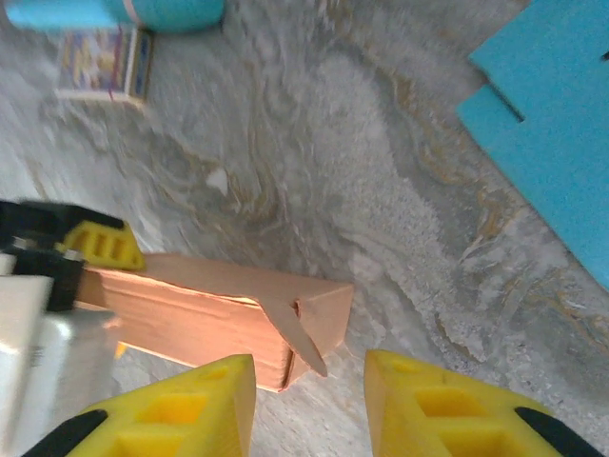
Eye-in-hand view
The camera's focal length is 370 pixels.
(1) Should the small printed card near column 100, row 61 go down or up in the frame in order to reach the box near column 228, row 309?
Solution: Down
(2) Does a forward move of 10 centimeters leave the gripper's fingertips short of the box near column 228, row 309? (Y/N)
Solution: N
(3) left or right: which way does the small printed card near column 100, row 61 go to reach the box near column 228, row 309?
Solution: Right
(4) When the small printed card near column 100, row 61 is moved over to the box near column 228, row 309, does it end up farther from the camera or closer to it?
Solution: Closer
